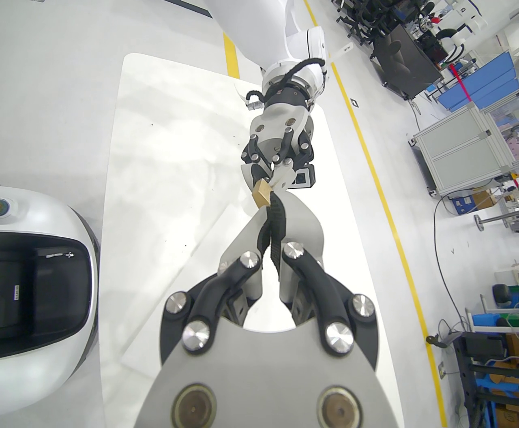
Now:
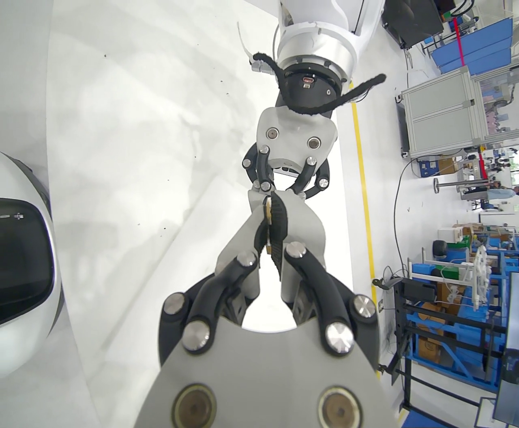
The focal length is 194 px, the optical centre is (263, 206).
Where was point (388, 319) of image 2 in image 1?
[453, 386]
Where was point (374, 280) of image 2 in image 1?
[427, 338]
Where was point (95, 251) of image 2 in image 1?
[129, 258]
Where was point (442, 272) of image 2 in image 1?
[508, 321]
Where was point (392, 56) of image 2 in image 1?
[397, 107]
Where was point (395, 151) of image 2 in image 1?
[421, 190]
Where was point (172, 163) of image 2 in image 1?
[195, 192]
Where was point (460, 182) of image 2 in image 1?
[505, 215]
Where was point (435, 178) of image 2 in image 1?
[475, 214]
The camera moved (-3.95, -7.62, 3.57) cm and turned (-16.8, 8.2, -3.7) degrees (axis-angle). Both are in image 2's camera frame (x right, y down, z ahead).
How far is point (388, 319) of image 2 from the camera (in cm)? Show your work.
Match in image 1: (453, 386)
Lens distortion: too large to triangulate
Estimated depth ≈ 218.3 cm
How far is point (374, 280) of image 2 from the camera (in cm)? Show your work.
Match in image 1: (427, 338)
Lens distortion: too large to triangulate
Estimated depth ≈ 197.9 cm
